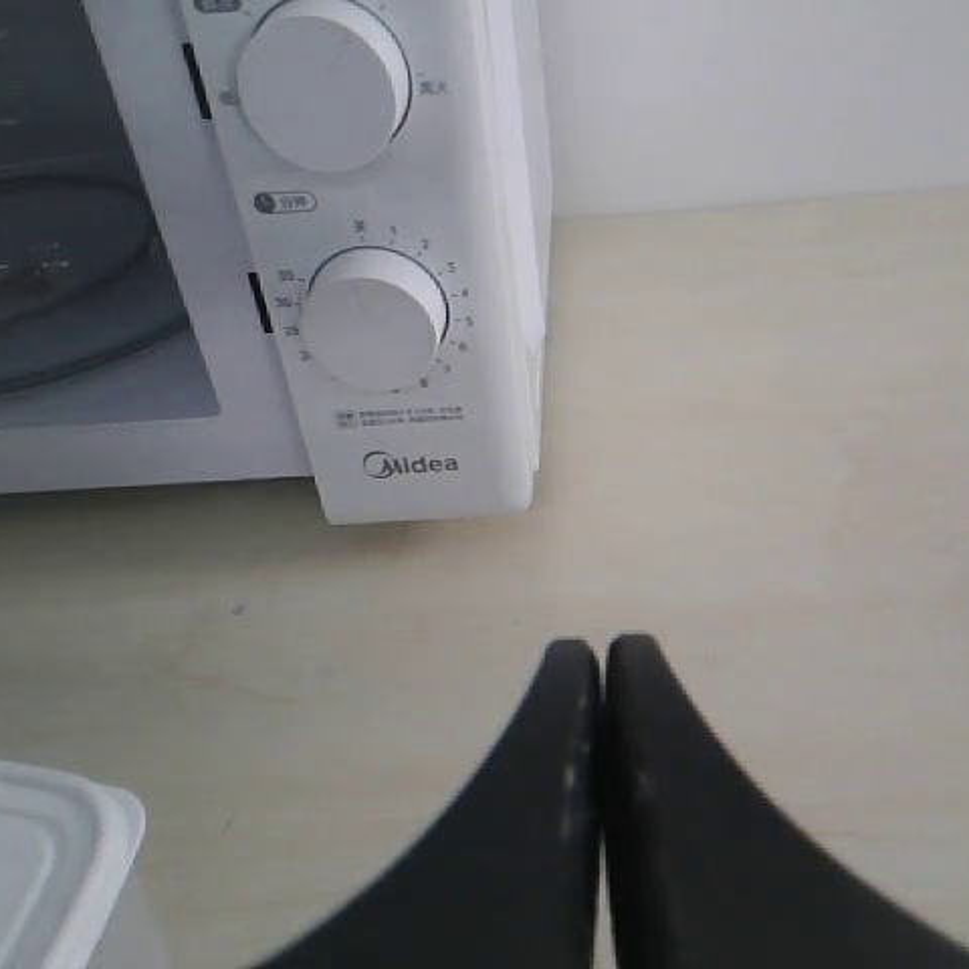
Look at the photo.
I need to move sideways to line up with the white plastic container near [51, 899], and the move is 11.1cm left.
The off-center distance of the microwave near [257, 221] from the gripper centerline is 10.5cm left.
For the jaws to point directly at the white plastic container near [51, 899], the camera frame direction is down.
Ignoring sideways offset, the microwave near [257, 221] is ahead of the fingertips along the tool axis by 21.6cm.
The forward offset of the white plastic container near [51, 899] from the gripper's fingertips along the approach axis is 5.9cm.
